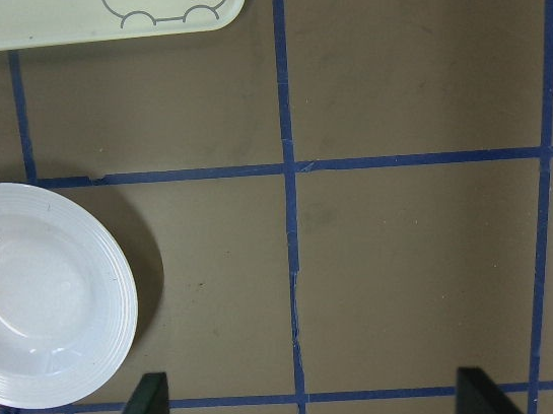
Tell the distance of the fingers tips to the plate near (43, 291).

It measures 39.4 cm.

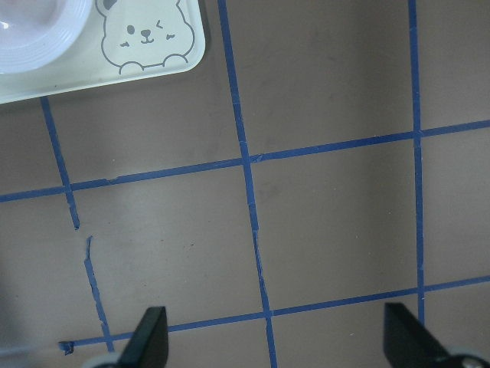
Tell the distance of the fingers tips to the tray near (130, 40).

It measures 40.1 cm.

